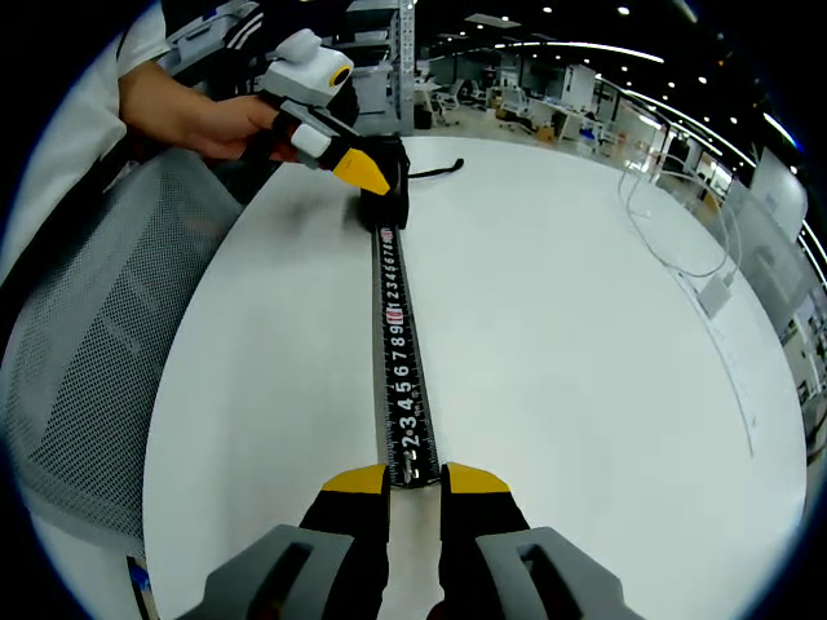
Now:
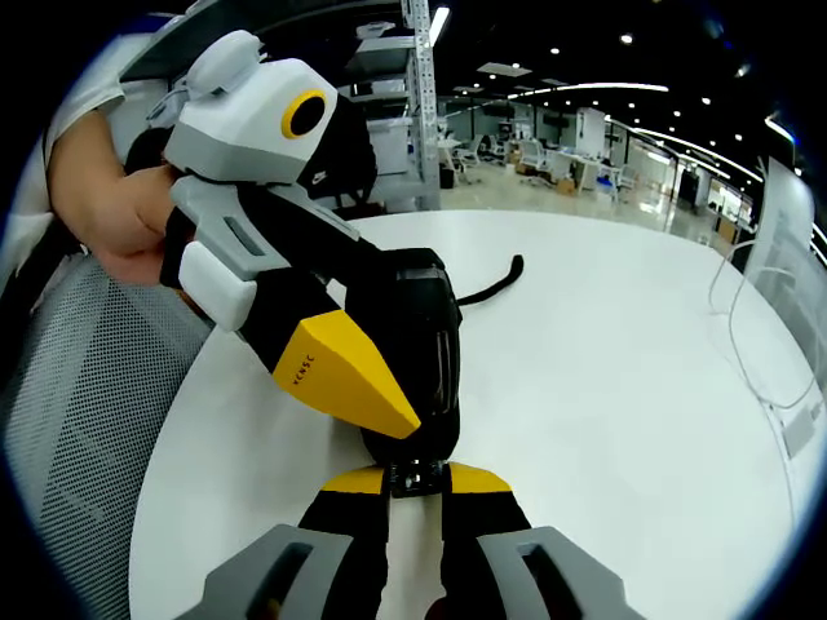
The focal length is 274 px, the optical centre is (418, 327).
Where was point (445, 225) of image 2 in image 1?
[413, 145]
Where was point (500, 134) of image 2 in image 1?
[483, 81]
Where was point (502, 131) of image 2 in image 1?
[485, 77]
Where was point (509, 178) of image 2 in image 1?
[489, 122]
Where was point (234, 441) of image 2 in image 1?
[276, 245]
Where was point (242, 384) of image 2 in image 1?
[278, 223]
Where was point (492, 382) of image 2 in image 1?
[432, 210]
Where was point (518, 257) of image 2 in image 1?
[461, 160]
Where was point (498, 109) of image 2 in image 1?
[483, 56]
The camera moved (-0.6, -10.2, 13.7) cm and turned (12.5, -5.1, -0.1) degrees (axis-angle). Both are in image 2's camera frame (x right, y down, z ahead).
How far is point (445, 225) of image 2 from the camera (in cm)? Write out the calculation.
Same point in image 1: (413, 145)
Lens distortion: too large to triangulate
Depth by eye ≈ 37.7 cm
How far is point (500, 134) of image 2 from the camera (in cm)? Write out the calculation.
Same point in image 1: (483, 81)
Lens distortion: too large to triangulate
Depth by eye ≈ 417.3 cm
